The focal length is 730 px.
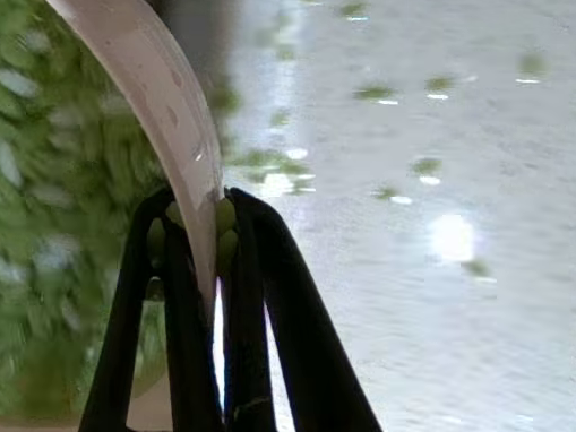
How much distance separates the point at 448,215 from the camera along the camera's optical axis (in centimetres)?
33.7

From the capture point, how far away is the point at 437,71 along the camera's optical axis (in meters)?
0.318

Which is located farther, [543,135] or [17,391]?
[543,135]

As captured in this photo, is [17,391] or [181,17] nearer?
[17,391]

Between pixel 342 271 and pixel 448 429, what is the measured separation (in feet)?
0.308

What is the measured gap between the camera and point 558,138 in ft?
1.045

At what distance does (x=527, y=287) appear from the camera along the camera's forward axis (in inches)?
13.39

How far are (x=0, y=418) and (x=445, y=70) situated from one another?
22.4cm

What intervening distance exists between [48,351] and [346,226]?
0.652 feet

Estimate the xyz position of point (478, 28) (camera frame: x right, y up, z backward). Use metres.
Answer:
(0.072, 0.073, -0.310)

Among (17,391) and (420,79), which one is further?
(420,79)

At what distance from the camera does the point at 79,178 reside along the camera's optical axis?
150 mm

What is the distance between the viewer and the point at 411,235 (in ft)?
1.123

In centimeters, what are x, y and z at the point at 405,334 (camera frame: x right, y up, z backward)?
(5.3, -5.6, -35.9)

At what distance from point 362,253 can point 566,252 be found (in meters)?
0.082

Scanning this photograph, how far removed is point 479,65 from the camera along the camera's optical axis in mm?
314

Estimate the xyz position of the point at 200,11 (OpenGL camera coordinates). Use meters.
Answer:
(-0.037, 0.086, -0.311)

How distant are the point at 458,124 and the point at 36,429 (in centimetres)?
21.7

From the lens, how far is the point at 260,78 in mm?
329

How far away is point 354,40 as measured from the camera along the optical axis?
1.045ft

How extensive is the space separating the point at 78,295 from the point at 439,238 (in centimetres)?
21.2
